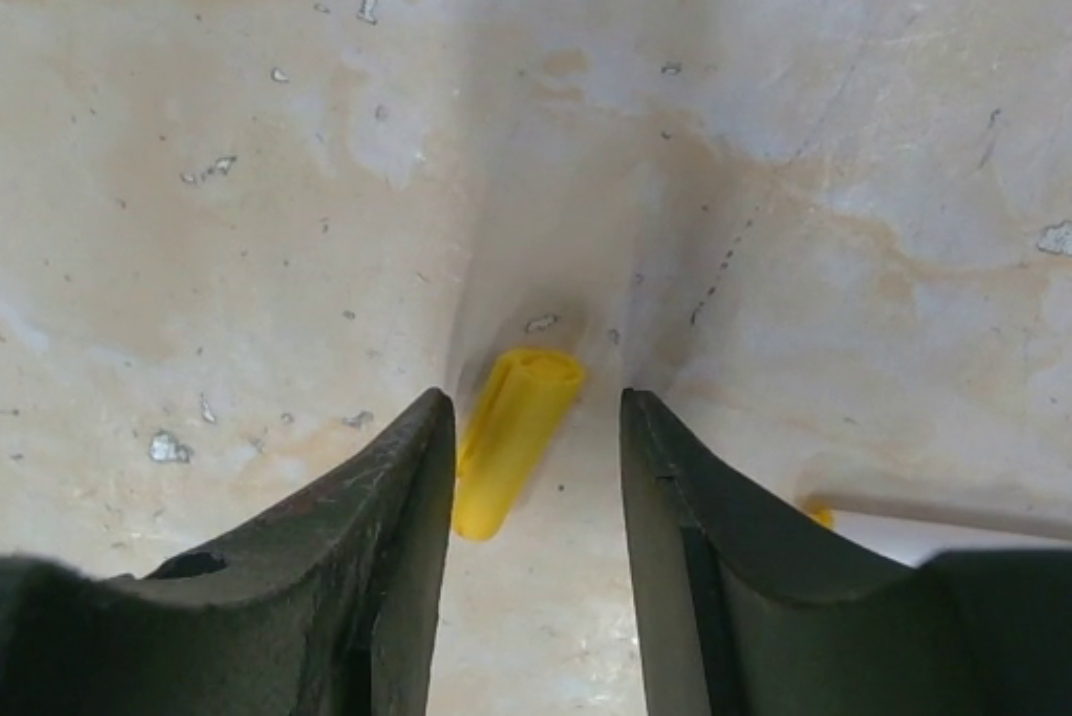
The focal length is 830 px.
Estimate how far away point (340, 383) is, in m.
0.156
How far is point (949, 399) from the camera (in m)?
0.143
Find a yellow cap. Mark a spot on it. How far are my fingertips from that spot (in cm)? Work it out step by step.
Where the fingertips would meet: pixel (539, 398), depth ≈ 14.9 cm
Yellow cap: pixel (533, 385), depth ≈ 14.4 cm
Forward = object depth - fingertip depth = 14.4 - 14.9 = -0.5 cm
Right of the fingertips ≈ -0.1 cm
Down from the fingertips ≈ -0.3 cm
Total distance = √(forward² + right² + down²) = √((-0.5)² + (-0.1)² + (-0.3)²) = 0.6 cm
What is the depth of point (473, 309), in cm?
14.5
